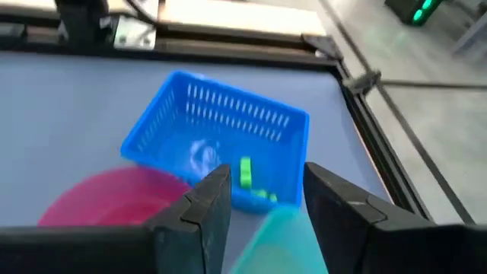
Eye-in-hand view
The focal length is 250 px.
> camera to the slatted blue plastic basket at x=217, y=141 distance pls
287 mm
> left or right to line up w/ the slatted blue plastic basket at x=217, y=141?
left
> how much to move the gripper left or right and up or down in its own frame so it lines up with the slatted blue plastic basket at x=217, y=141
left 40 mm, down 49 mm
